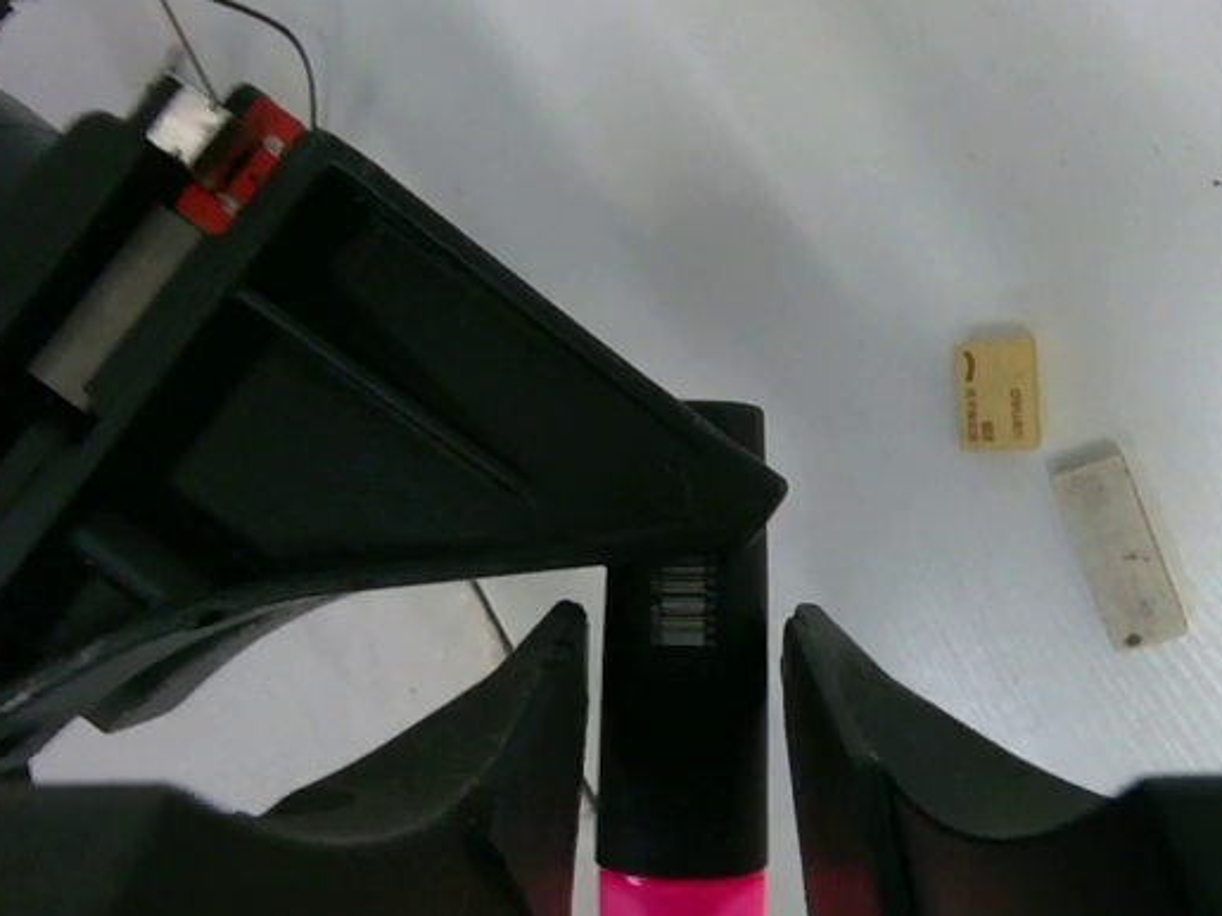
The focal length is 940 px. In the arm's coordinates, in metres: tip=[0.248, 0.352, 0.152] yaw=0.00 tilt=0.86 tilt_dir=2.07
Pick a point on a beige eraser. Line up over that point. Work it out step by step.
Beige eraser: at (997, 390)
Going straight down, the gripper lands at: (687, 625)
Gap right in the image ≈ 0.017 m
Gap up in the image ≈ 0.034 m
Image right, in the arm's axes = (cos(yaw), sin(yaw)) = (cos(0.00), sin(0.00)) = (1.000, 0.000)
Image up, in the arm's axes = (-sin(yaw), cos(yaw)) = (0.000, 1.000)
Move = gap right · image right + gap up · image up = 0.017 · (1.000, 0.000) + 0.034 · (0.000, 1.000) = (0.017, 0.034) m
New position = tip + move = (0.248, 0.352) + (0.017, 0.034) = (0.265, 0.386) m
Length of the move = √(0.017² + 0.034²) = 0.038 m
Already lined up (within 0.02 m)? 0.038 ≥ 0.02, so no
